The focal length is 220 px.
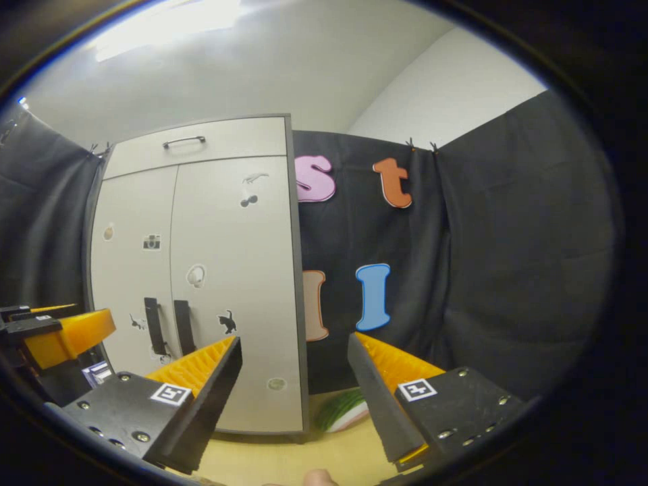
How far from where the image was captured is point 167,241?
36.2 cm

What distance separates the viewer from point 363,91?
1404 mm

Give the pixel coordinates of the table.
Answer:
[291,462]

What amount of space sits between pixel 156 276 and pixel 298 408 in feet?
1.570

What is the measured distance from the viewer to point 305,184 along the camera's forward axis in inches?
31.21

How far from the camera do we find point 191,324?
34.4cm

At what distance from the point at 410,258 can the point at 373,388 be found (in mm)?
836

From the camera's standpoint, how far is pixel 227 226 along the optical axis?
1.294 feet

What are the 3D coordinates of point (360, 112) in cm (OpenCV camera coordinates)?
(39.8, -140.8, 169.9)

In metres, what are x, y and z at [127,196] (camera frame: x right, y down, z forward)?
(-0.469, -0.137, 0.348)

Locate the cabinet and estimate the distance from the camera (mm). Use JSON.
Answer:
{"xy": [196, 284], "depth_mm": 360}

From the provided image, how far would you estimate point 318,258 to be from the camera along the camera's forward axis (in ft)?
2.547

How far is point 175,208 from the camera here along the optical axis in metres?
0.374

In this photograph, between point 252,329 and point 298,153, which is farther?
point 298,153

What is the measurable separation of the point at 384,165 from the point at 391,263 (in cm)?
49.3

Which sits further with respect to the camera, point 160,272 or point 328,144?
point 328,144

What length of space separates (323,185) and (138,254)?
67.8 cm

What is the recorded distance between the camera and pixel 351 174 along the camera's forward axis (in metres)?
0.848

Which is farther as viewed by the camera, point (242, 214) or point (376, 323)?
point (376, 323)
